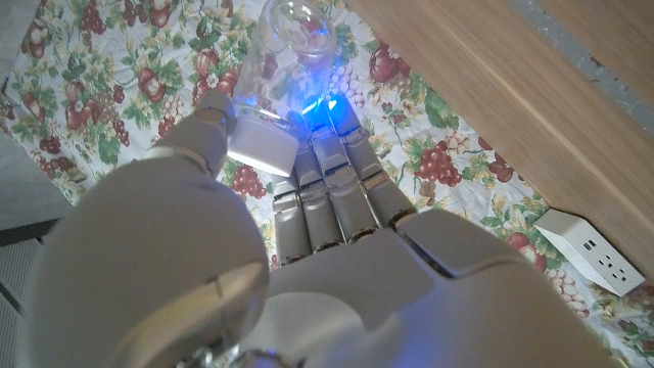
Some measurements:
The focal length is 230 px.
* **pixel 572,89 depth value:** 23.0 cm
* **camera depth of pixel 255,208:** 53.6 cm
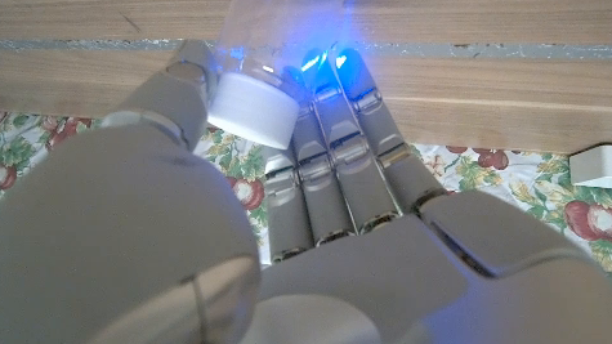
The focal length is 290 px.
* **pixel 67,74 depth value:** 43.7 cm
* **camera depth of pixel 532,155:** 45.5 cm
